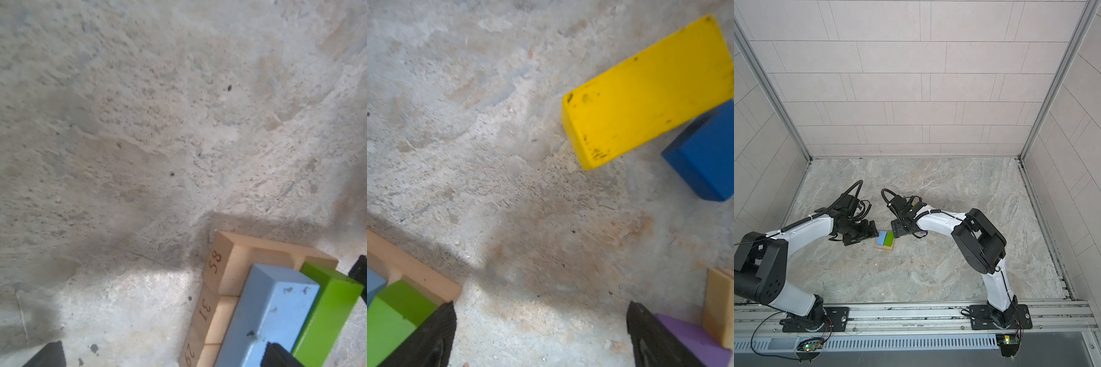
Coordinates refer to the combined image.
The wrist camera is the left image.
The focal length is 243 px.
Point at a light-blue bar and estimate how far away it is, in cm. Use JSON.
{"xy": [265, 322], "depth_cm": 10.4}
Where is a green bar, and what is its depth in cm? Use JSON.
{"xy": [325, 310], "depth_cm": 11.7}
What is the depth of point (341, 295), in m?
0.118
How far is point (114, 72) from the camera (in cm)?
8.2
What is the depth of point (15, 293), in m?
0.092
